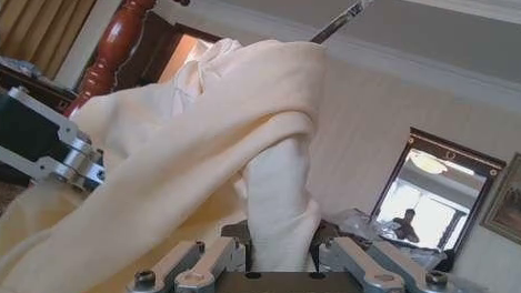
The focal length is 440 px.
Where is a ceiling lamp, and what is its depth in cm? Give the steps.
Pixel: (428, 163)
Opposite edges: (411, 152), (441, 172)
Size in pixels = sqrt((441 - 411)^2 + (172 - 152)^2) = 36 px
Actual size: about 28.3 cm
Distance from the camera = focal length * actual size / size in pixels = 440 * 28.3 / 36 = 345.9 cm
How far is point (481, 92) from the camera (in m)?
3.52
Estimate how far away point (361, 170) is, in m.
3.82
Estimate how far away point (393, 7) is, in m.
3.16
